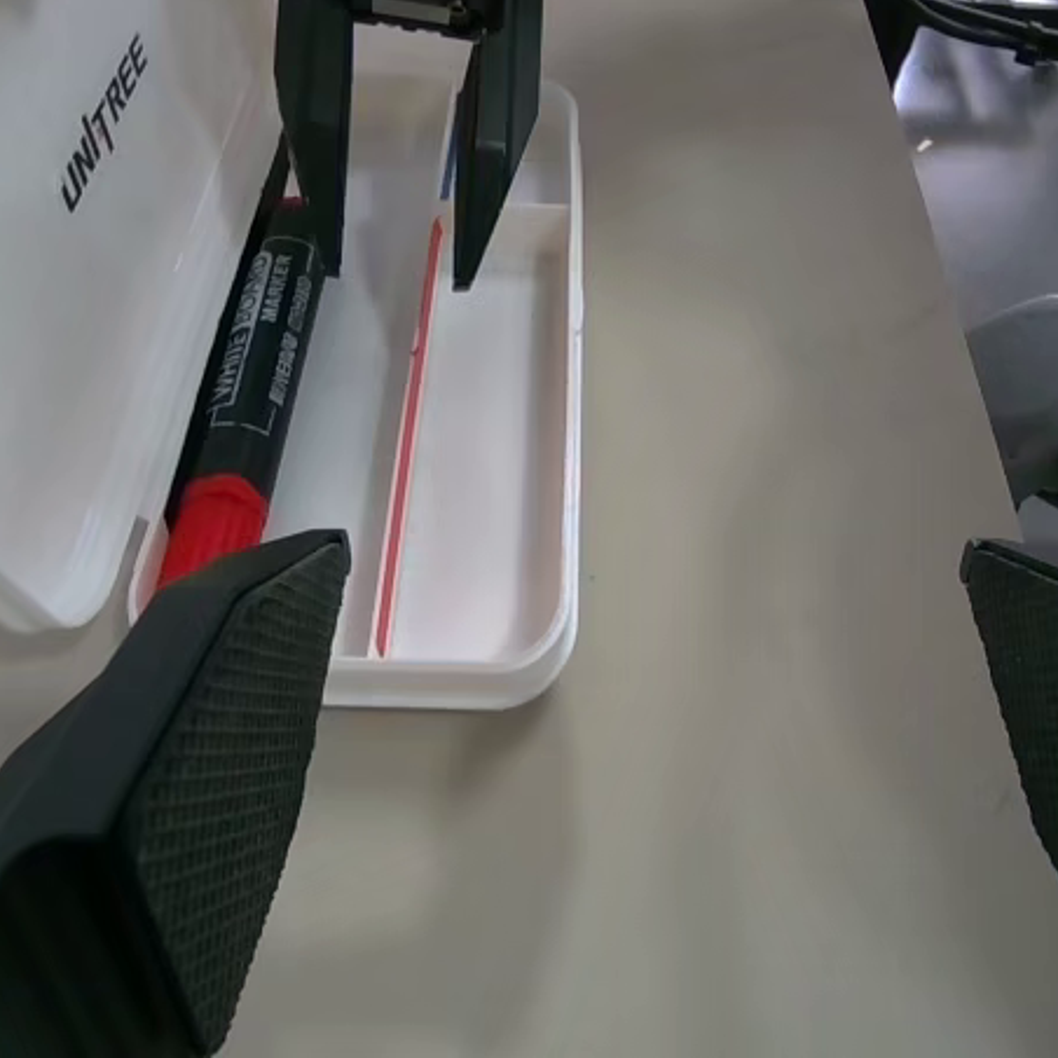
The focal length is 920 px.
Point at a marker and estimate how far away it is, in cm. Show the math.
Location: (246, 403)
Edges: (207, 388), (291, 408)
Span in the image = sqrt((291 - 207)^2 + (408 - 388)^2) = 86 px
Real span ≈ 1.9 cm
Distance from the camera = focal length * real span / span in the image = 920 * 1.9 / 86 = 20.3 cm
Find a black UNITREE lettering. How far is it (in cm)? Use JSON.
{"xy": [99, 122], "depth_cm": 18.7}
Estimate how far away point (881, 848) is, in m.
0.169
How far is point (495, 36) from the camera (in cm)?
20.4
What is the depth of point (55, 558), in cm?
16.9
